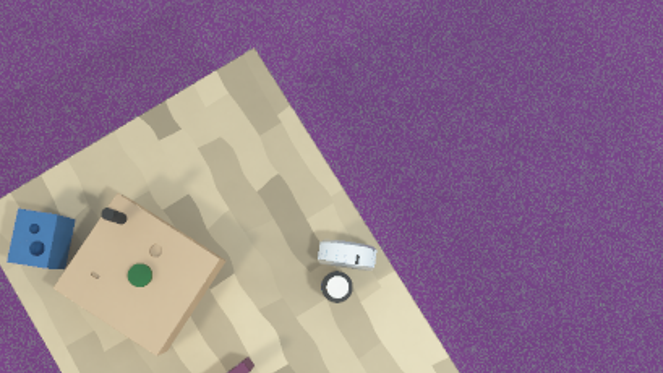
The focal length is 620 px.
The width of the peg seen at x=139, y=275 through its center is 3.4 centimetres.
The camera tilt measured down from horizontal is 81 deg.
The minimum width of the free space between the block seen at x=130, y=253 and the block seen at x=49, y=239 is 2.2 centimetres.
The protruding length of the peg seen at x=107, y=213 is 5.9 centimetres.
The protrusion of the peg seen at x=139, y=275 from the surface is 0.9 centimetres.
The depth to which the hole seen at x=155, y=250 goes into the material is 0.8 centimetres.
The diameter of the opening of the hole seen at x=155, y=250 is 1.9 centimetres.
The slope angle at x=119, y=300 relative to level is 0 deg.
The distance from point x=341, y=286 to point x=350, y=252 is 5.3 centimetres.
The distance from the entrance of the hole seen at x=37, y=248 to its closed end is 2.0 centimetres.
